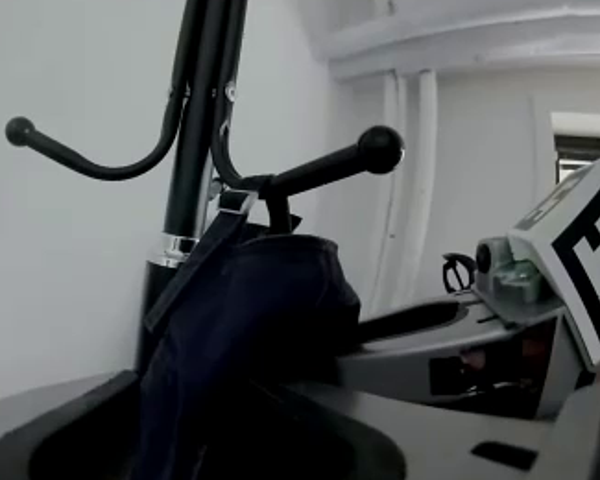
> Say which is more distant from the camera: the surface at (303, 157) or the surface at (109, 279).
The surface at (303, 157)
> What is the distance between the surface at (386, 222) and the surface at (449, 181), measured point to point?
About 394 mm
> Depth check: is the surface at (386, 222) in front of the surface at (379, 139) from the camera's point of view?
No
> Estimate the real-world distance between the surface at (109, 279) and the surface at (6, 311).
About 314 mm
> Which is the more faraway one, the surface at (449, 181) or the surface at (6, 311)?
The surface at (449, 181)
